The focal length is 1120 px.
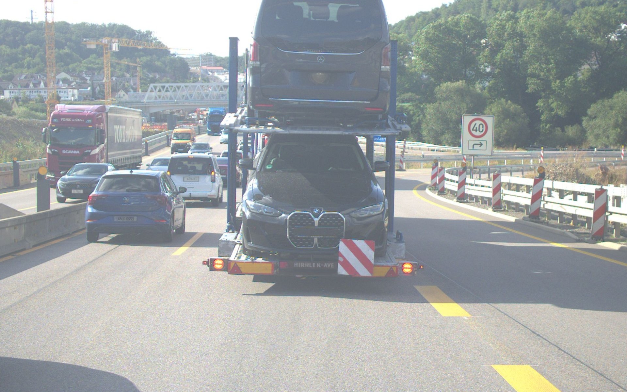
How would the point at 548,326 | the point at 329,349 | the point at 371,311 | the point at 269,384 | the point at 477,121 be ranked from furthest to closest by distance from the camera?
the point at 477,121 → the point at 371,311 → the point at 548,326 → the point at 329,349 → the point at 269,384

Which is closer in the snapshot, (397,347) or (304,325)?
(397,347)

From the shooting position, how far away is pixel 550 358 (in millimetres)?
9260

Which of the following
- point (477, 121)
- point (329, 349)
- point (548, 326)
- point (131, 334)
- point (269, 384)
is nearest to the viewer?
point (269, 384)

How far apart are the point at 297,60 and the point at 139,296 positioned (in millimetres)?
3452

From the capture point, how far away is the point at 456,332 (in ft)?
35.4

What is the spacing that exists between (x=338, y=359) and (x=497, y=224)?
21165 mm

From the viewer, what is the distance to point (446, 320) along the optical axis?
38.1 feet

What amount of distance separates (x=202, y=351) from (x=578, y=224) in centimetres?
2100

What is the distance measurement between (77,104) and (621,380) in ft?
162

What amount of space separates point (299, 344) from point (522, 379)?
2299mm

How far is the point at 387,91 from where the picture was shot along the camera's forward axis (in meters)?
13.9

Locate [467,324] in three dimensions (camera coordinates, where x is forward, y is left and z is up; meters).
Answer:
(11.12, -1.55, -1.31)

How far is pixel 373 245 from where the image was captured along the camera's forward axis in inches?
521

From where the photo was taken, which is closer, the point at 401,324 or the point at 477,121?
the point at 401,324

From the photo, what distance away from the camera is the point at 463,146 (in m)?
44.5

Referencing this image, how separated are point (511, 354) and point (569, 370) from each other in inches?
34.0

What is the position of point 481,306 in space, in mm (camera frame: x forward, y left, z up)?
(12770, -1937, -1294)

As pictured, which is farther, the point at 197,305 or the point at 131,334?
the point at 197,305

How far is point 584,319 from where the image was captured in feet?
39.0

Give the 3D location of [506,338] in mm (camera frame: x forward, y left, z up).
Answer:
(10404, -1812, -1349)

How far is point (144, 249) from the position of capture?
2087 cm

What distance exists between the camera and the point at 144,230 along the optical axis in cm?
2155
